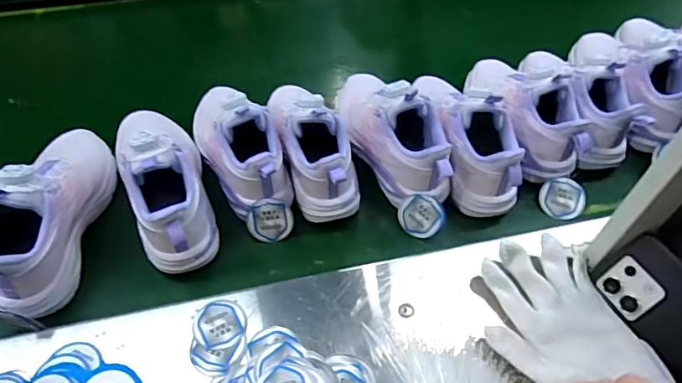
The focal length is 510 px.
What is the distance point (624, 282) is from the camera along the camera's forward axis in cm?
47.3

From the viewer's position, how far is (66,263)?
0.483 meters

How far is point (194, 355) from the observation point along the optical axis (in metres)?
0.439

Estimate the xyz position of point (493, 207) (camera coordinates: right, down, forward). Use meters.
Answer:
(0.167, 0.017, 0.558)

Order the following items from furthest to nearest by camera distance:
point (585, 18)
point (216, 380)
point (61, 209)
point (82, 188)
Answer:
1. point (585, 18)
2. point (82, 188)
3. point (61, 209)
4. point (216, 380)

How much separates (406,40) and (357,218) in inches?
13.91

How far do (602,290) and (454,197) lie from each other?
0.568 feet

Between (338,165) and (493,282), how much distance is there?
7.31 inches

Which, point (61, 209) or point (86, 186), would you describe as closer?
point (61, 209)

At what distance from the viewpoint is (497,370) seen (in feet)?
1.425

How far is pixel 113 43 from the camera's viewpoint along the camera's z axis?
94.6 centimetres

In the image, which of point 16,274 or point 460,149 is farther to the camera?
point 460,149

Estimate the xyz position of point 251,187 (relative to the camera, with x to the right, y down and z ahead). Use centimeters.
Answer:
(-9.2, -0.4, 52.1)

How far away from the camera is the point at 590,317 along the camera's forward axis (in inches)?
18.38

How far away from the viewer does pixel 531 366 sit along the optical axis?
0.432 meters

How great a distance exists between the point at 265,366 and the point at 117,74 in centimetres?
75.2

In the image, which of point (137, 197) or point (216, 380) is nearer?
point (216, 380)

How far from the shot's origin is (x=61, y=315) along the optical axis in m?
0.484

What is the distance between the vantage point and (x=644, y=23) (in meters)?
0.754

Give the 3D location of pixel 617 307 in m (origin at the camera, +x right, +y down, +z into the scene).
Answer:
(0.256, 0.107, 0.474)

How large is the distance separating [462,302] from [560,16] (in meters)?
0.528

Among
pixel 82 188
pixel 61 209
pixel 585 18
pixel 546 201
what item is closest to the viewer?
pixel 61 209

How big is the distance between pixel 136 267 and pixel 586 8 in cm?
74.1
